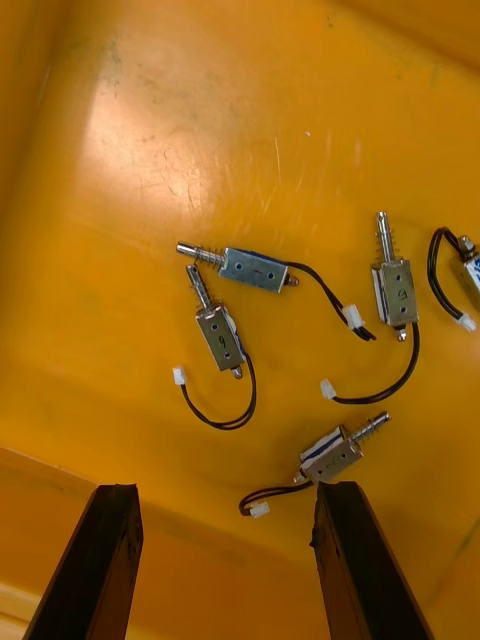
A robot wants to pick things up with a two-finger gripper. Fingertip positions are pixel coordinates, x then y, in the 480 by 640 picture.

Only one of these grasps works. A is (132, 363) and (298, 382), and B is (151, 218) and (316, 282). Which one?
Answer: B

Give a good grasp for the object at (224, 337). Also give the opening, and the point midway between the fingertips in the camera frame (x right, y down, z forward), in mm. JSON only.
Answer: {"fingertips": [[199, 364], [277, 241]], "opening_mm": 73, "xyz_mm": [3, -3, 195]}

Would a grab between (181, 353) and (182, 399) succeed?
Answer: No

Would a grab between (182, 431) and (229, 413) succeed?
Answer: No

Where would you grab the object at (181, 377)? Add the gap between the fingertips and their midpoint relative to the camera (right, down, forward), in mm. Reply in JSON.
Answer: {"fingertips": [[167, 406], [215, 386]], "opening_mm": 28, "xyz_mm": [-21, 45, 207]}

